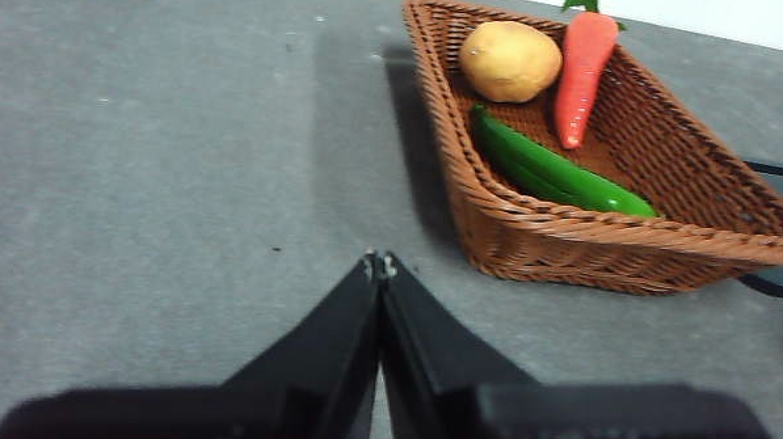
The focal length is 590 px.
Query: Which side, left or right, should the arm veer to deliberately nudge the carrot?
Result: right
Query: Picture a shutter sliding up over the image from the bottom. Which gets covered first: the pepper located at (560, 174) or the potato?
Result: the pepper
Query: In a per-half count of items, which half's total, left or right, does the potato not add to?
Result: left
